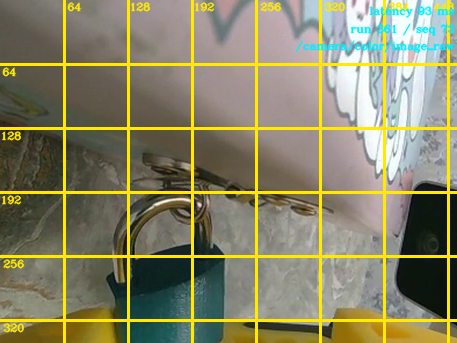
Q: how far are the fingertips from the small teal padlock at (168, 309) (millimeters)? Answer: 12
